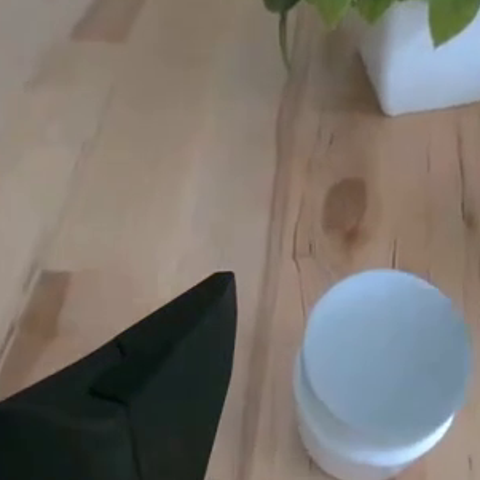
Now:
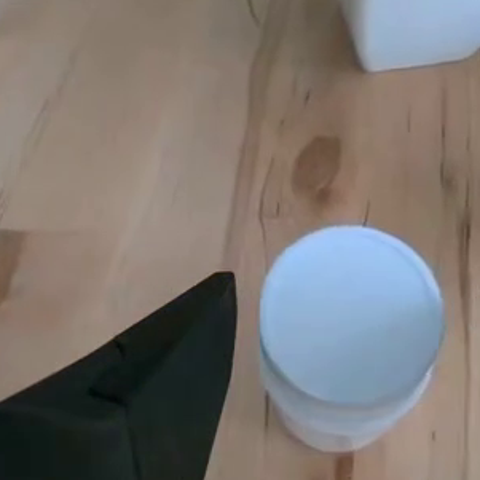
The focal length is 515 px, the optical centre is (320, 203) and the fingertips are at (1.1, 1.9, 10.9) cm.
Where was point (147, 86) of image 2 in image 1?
[179, 132]
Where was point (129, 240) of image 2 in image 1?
[168, 280]
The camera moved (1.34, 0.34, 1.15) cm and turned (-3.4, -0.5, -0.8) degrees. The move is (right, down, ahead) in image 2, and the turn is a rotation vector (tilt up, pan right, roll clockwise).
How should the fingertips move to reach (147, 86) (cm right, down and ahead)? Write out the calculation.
In image 1: (179, 132)
Lens distortion: small
With the camera's turn undone = (179, 132) rotated by (3.4, 0.5, 0.8) degrees = (184, 99)
Shift in x = 184 - 147 = 37 px
Pixels from centre = 184 - 320 = -136 px
Depth = (focal length * move right - pixels from centre * move ahead) / shift = (515 * 1.34 - (-136) * 1.15) / 37 = (690.1 - (-156.4)) / 37 = 846.5 / 37 = 22.9 cm
Right of the camera = (x - centre x) * depth / focal length = (147 - 320) * 22.9 / 515 = -7.7 cm
Down from the camera = (y - centre y) * depth / focal length = (86 - 203) * 22.9 / 515 = -5.2 cm
Offset = (right, down, depth) - fingertips = (-7.7, -5.2, 22.9) - (1.1, 1.9, 10.9) = (-8.8, -7.1, 12.0) cm
Would the fingertips close on that exact spot? no
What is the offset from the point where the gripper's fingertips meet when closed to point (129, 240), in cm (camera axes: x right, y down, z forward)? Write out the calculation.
In image 1: (168, 280)
Lens distortion: small
With the camera's turn undone = (168, 280) rotated by (3.4, 0.5, 0.8) degrees = (173, 247)
Shift in x = 173 - 129 = 44 px
Pixels from centre = 173 - 320 = -147 px
Depth = (focal length * move right - pixels from centre * move ahead) / shift = (515 * 1.34 - (-147) * 1.15) / 44 = (690.1 - (-169.05)) / 44 = 859.15 / 44 = 19.5 cm
Right of the camera = (x - centre x) * depth / focal length = (129 - 320) * 19.5 / 515 = -7.2 cm
Down from the camera = (y - centre y) * depth / focal length = (240 - 203) * 19.5 / 515 = 1.4 cm
Offset = (right, down, depth) - fingertips = (-7.2, 1.4, 19.5) - (1.1, 1.9, 10.9) = (-8.3, -0.5, 8.6) cm
Would the fingertips close on that exact spot? no
